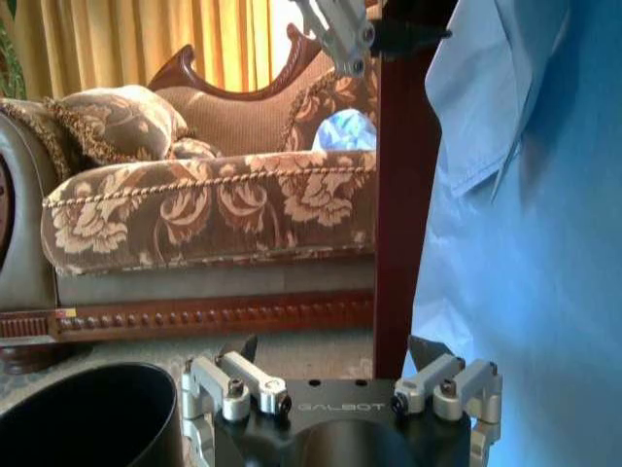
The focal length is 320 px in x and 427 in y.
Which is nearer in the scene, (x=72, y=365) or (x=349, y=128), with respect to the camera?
(x=72, y=365)

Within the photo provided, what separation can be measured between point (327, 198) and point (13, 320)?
94.8 centimetres

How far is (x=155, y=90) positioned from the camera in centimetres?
168.9

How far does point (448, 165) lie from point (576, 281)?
0.378 ft

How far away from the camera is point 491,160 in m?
0.214

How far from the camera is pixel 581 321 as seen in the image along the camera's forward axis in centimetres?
16.2

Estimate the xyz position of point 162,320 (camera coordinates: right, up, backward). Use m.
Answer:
(-0.454, -0.181, -0.943)

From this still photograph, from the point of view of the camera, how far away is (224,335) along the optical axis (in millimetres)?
1071

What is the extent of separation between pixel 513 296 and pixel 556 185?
0.064 metres

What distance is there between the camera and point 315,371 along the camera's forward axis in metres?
0.920

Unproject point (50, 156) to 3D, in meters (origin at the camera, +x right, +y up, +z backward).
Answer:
(-0.755, 0.179, -0.895)

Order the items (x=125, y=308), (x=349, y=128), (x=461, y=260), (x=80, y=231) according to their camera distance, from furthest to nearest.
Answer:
(x=349, y=128) > (x=125, y=308) > (x=80, y=231) > (x=461, y=260)

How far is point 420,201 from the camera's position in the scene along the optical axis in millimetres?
591

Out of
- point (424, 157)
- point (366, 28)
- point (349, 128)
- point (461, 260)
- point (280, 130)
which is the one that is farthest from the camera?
point (280, 130)

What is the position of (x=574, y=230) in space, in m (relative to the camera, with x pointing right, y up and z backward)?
(0.136, 0.004, -0.163)

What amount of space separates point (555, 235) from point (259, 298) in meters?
0.859

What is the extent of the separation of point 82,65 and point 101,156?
6.107 feet

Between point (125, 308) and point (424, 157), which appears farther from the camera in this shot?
point (125, 308)

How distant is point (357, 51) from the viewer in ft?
0.595

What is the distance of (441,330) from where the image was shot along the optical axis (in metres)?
0.282

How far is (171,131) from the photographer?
4.318ft

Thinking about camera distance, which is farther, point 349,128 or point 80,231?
point 349,128

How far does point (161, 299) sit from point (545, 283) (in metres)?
0.980
